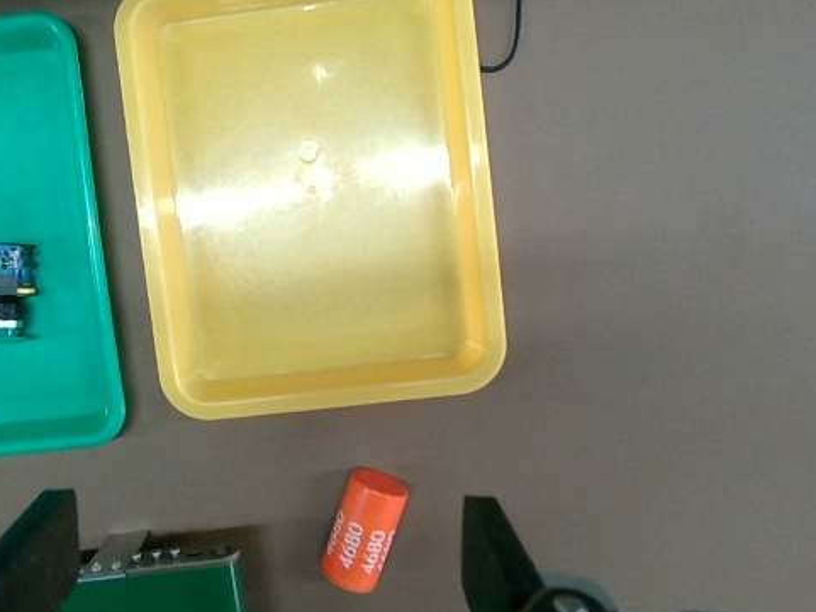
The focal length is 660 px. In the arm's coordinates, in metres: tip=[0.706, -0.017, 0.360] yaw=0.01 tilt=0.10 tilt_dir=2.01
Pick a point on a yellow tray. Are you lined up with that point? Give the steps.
Yellow tray: at (302, 95)
Going straight down, the gripper lands at: (321, 334)
Offset right in the image ≈ -0.012 m
Offset up in the image ≈ 0.188 m
Image right, in the arm's axes = (cos(yaw), sin(yaw)) = (cos(0.01), sin(0.01)) = (1.000, 0.010)
Image up, in the arm's axes = (-sin(yaw), cos(yaw)) = (-0.010, 1.000)
Move = offset right * image right + offset up * image up = -0.012 * (1.000, 0.010) + 0.188 * (-0.010, 1.000) = (-0.014, 0.188) m
Goal = tip + move = (0.706, -0.017) + (-0.014, 0.188) = (0.692, 0.171) m
Distance to move = sqrt((-0.014)^2 + 0.188^2) = 0.189 m
Lined up (within 0.02 m)? 0.189 >= 0.02, so no
